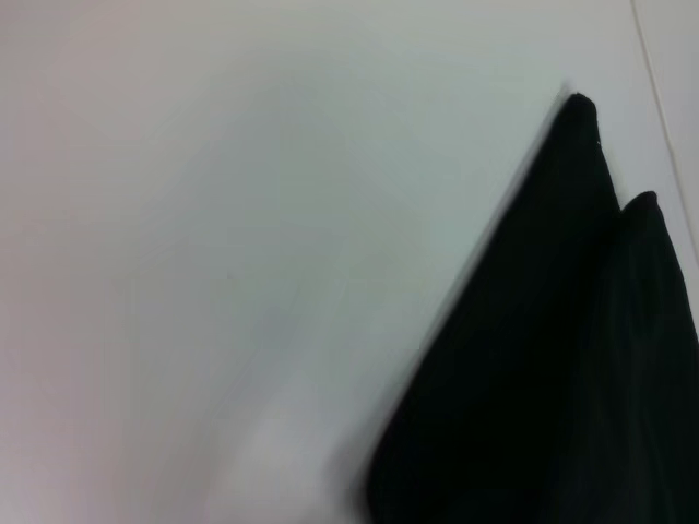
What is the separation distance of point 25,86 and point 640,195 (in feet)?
0.868

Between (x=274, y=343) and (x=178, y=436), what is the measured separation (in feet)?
0.103

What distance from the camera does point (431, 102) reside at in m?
0.204

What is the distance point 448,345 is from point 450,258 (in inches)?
1.11

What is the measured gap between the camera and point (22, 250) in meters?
0.115

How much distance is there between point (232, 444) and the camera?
0.492 ft

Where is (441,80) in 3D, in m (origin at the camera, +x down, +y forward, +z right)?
(-0.058, 0.208, 0.031)

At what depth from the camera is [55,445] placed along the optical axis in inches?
4.73

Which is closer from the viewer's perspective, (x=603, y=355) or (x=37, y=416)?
(x=37, y=416)

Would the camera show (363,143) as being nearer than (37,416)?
No

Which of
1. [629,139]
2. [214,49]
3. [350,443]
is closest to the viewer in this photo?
[214,49]

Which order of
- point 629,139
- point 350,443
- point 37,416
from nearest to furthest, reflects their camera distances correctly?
point 37,416, point 350,443, point 629,139

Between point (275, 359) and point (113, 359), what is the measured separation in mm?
42

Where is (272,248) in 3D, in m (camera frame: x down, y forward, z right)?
(-0.004, 0.157, -0.016)

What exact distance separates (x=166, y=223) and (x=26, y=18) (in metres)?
0.044

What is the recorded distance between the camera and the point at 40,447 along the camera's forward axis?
11.8 centimetres

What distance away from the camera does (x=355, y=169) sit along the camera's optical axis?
179 mm

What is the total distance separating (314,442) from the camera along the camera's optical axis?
0.556 ft

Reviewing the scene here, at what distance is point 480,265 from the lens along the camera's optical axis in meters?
0.228

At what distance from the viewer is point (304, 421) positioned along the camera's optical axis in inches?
6.57

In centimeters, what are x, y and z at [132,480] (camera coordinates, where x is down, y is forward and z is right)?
(4.2, 13.2, -4.1)

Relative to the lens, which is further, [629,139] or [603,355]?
[629,139]

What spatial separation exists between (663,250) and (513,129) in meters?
0.109
